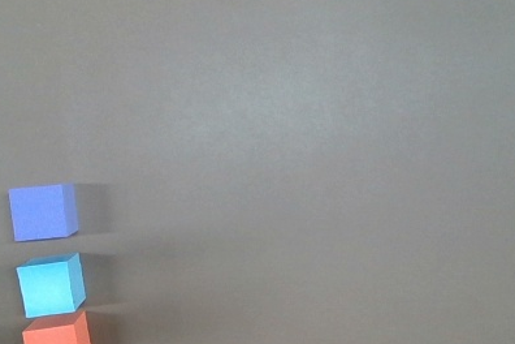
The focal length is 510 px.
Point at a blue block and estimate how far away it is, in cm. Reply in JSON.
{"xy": [53, 289], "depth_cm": 58.3}
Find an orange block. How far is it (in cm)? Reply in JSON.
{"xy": [56, 340], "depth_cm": 59.5}
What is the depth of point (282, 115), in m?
0.633
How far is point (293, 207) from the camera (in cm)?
65.0
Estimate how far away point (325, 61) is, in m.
0.626
